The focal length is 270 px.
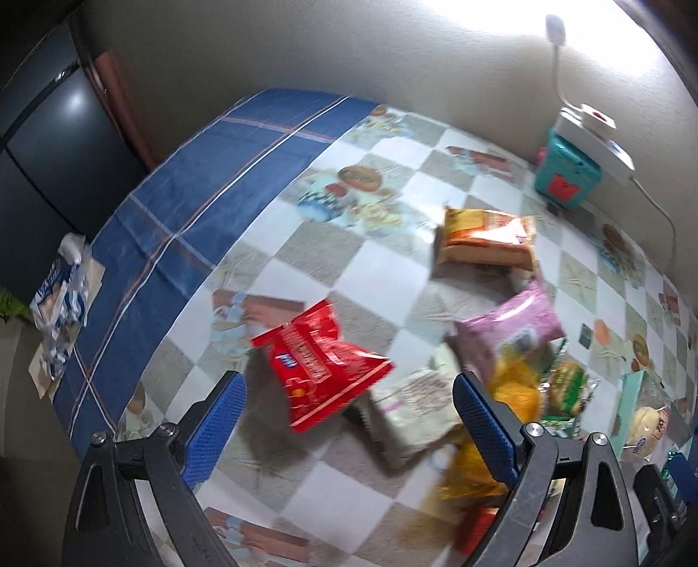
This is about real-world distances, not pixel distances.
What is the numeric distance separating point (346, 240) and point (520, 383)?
0.628ft

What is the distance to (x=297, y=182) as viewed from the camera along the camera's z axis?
0.28 metres

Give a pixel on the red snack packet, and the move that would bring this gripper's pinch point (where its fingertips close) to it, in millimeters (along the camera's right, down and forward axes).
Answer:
[320, 363], offset (-17, 5, 34)

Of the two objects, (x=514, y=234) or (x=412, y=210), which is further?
(x=412, y=210)

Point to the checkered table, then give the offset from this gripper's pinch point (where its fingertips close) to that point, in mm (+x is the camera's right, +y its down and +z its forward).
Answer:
[384,279], offset (32, -52, 100)

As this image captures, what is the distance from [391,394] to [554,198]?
1.094ft

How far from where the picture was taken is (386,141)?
1.021 ft

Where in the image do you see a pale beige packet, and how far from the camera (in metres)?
(410, 414), 0.169 metres

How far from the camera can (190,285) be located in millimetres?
236

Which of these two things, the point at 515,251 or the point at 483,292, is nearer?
the point at 515,251

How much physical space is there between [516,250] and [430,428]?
0.522 ft

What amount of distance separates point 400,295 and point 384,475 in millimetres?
146

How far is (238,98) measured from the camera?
47.2 cm

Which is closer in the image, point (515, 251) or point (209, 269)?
point (515, 251)

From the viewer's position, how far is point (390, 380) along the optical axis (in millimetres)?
197

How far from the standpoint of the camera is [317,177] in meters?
0.28

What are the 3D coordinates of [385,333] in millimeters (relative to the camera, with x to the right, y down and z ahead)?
(30, 27, 212)

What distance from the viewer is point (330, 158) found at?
0.981ft

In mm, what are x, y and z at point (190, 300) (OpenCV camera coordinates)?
(-153, 1, 229)

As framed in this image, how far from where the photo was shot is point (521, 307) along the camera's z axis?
0.582ft
